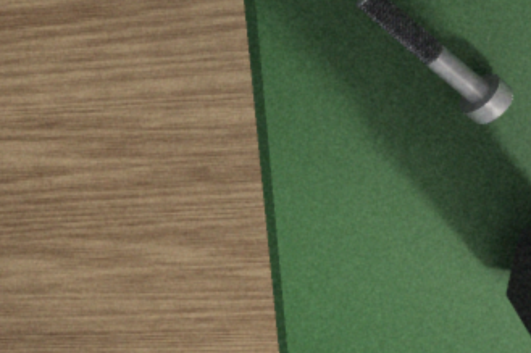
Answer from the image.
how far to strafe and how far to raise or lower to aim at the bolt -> 0.039 m to the right / 0.033 m up.
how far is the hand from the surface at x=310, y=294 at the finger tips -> 0.023 m.
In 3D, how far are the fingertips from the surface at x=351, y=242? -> 0.025 m.
